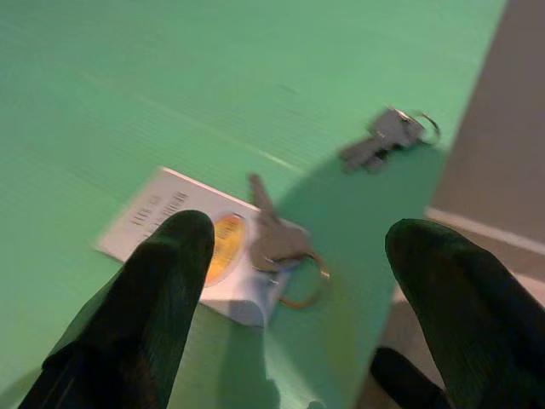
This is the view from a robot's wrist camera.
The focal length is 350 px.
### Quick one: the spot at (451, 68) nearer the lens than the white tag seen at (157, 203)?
nope

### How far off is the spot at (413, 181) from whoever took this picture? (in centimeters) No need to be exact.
about 17 cm

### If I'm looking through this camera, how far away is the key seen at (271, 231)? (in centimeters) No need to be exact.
about 15 cm

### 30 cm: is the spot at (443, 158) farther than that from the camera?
nope

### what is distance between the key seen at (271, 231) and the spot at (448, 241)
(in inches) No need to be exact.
about 3 in

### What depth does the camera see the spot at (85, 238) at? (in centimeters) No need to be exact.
about 15 cm

